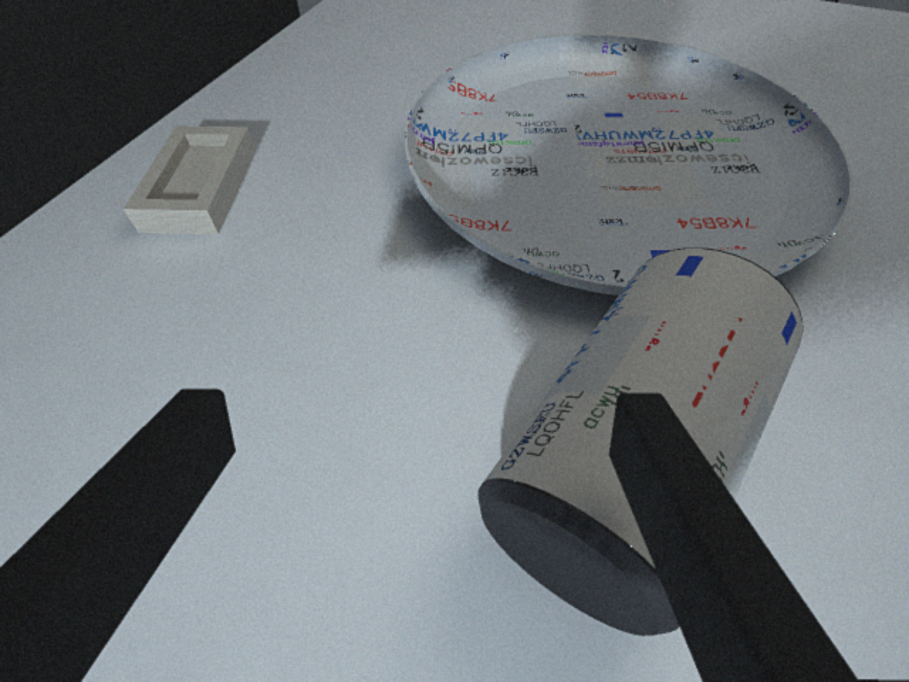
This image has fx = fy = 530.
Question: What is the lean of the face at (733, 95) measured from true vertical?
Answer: ~63°

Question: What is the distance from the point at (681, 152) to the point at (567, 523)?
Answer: ~27.9 cm

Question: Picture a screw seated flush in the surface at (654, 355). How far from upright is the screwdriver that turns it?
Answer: ~14°

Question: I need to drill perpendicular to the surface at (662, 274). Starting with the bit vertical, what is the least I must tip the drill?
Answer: ~39°

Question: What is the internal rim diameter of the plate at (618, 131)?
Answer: ~24.9 cm

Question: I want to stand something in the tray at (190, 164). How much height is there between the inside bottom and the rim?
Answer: ~0.8 cm

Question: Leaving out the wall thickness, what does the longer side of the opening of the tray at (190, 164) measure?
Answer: ~6.2 cm

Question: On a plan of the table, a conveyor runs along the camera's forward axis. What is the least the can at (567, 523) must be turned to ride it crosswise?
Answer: ~54°

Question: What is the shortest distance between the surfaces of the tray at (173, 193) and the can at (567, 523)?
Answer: ~20.6 cm

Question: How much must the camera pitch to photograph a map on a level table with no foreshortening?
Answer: ~37°

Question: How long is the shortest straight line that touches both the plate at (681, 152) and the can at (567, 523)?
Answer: ~0.6 cm

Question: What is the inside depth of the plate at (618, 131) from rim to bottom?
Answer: ~1.8 cm

